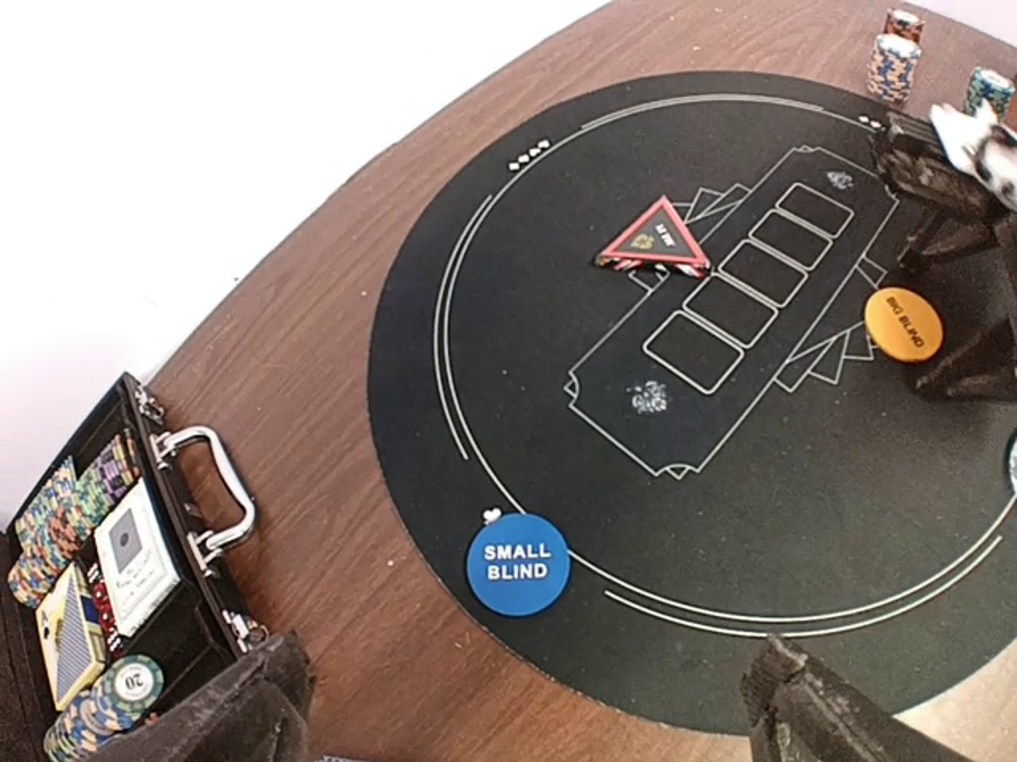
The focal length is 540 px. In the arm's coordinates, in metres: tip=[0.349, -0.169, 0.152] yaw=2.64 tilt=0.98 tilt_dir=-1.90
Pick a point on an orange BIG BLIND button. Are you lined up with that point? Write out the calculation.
Orange BIG BLIND button: pixel (901, 321)
Going straight down, the gripper lands at: (608, 678)
Gap right in the image ≈ 0.180 m
Gap up in the image ≈ 0.162 m
Image right, in the arm's axes = (cos(yaw), sin(yaw)) = (cos(2.64), sin(2.64)) = (-0.877, 0.481)
Image up, in the arm's axes = (-sin(yaw), cos(yaw)) = (-0.481, -0.877)
Move = gap right × image right + gap up × image up = 0.180 × (-0.877, 0.481) + 0.162 × (-0.481, -0.877) = (-0.236, -0.055) m
New position = tip + move = (0.349, -0.169) + (-0.236, -0.055) = (0.113, -0.224) m
Length of the move = √((-0.236)² + (-0.055)²) = 0.242 m
Lined up (within 0.02 m)? 0.242 ≥ 0.02, so no
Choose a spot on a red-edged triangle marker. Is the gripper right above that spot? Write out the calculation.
Red-edged triangle marker: pixel (658, 237)
Going straight down, the gripper lands at: (608, 678)
Gap right in the image ≈ 0.048 m
Gap up in the image ≈ 0.235 m
Image right, in the arm's axes = (cos(yaw), sin(yaw)) = (cos(2.64), sin(2.64)) = (-0.877, 0.481)
Image up, in the arm's axes = (-sin(yaw), cos(yaw)) = (-0.481, -0.877)
Move = gap right × image right + gap up × image up = 0.048 × (-0.877, 0.481) + 0.235 × (-0.481, -0.877) = (-0.155, -0.183) m
New position = tip + move = (0.349, -0.169) + (-0.155, -0.183) = (0.194, -0.352) m
Length of the move = √((-0.155)² + (-0.183)²) = 0.240 m
Lined up (within 0.02 m)? 0.240 ≥ 0.02, so no
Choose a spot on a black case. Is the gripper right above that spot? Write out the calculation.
Black case: pixel (185, 643)
Going straight down, the gripper lands at: (608, 678)
Gap right in the image ≈ -0.245 m
Gap up in the image ≈ -0.001 m
Image right, in the arm's axes = (cos(yaw), sin(yaw)) = (cos(2.64), sin(2.64)) = (-0.877, 0.481)
Image up, in the arm's axes = (-sin(yaw), cos(yaw)) = (-0.481, -0.877)
Move = gap right × image right + gap up × image up = -0.245 × (-0.877, 0.481) + (-0.001) × (-0.481, -0.877) = (0.215, -0.117) m
New position = tip + move = (0.349, -0.169) + (0.215, -0.117) = (0.564, -0.286) m
Length of the move = √(0.215² + (-0.117)²) = 0.245 m
Lined up (within 0.02 m)? 0.245 ≥ 0.02, so no
